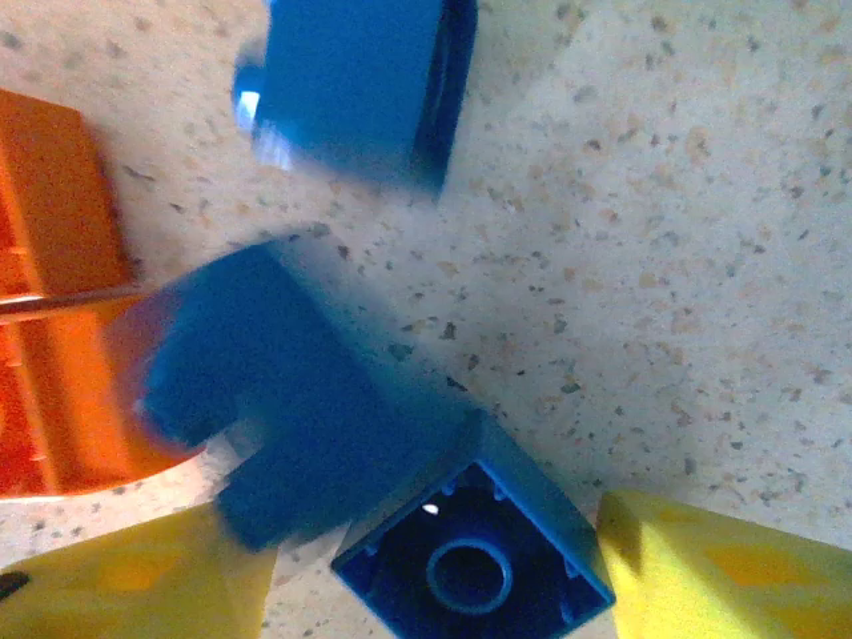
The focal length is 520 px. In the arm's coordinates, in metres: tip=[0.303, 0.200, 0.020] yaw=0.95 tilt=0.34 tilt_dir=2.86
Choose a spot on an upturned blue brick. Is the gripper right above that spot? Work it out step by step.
Upturned blue brick: pixel (473, 559)
Going straight down, the gripper lands at: (435, 518)
Gap right in the image: about 0.007 m
Gap up in the image: about -0.005 m
Image right, in the arm's axes = (cos(yaw), sin(yaw)) = (cos(0.95), sin(0.95)) = (0.582, 0.813)
Image up, in the arm's axes = (-sin(yaw), cos(yaw)) = (-0.813, 0.582)
Move = gap right * image right + gap up * image up = 0.007 * (0.582, 0.813) + (-0.005) * (-0.813, 0.582) = (0.008, 0.003) m
Goal = tip + move = (0.303, 0.200) + (0.008, 0.003) = (0.311, 0.203) m
Length of the move = sqrt(0.008^2 + 0.003^2) = 0.009 m
Lined up (within 0.02 m)? 0.009 < 0.02, so yes
